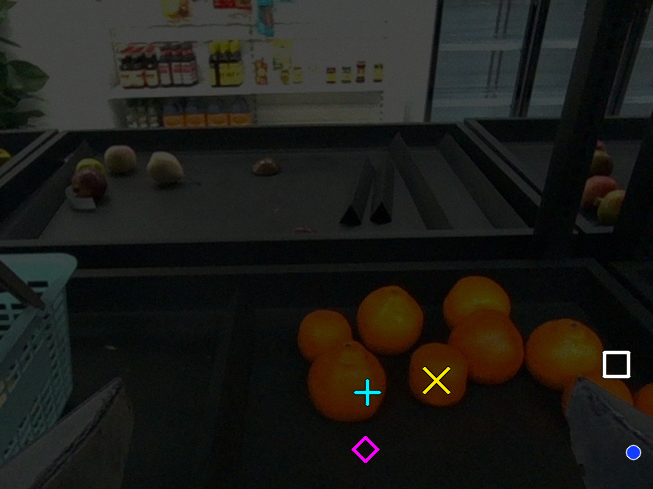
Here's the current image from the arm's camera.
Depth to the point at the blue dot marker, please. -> approx. 82 millimetres
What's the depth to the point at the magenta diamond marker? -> approx. 606 millimetres
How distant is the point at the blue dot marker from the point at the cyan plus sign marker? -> approx. 554 millimetres
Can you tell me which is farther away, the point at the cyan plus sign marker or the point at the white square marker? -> the point at the white square marker
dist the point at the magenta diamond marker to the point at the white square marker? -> approx. 384 millimetres
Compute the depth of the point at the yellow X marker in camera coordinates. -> approx. 641 millimetres
